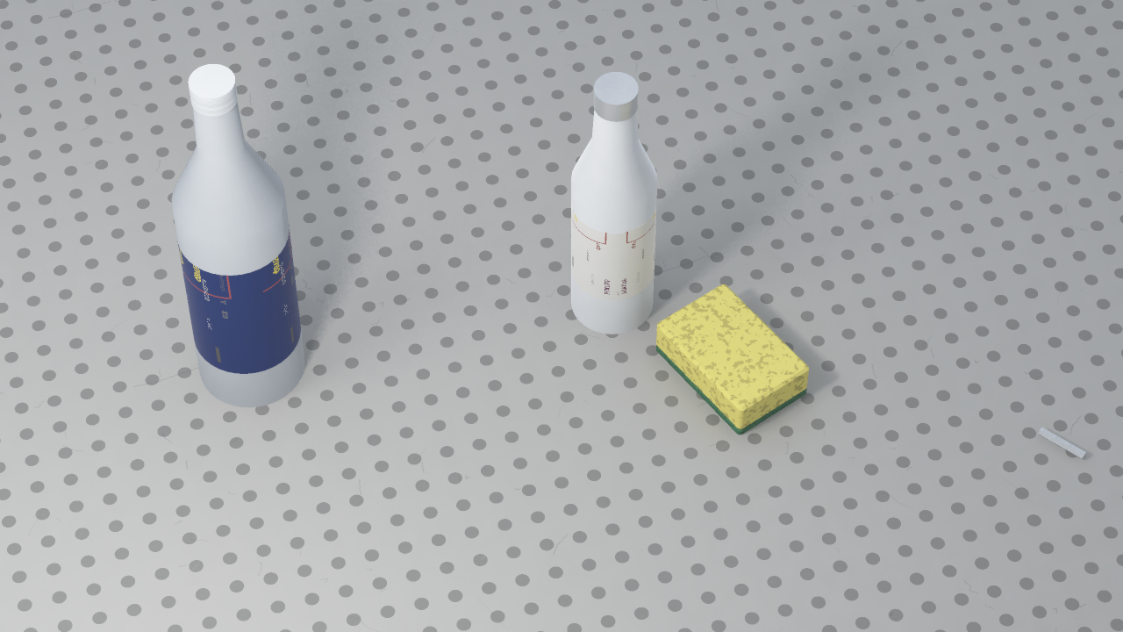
How far off is the bottle at (613,215) from pixel (190,319), in meters? Just the number.
Answer:
0.31
Estimate the real-world distance between pixel (250,363) and the sponge at (732,359). Report lengths in meters. Just the number.
Answer:
0.34
If you stretched a string from pixel (692,302) straight to pixel (1040,391), how long would it be, in meters? Just the number.
Answer:
0.26
what depth is the bottle at (613,215) at
Report lengths in meters. Just the number.
Answer:
2.00
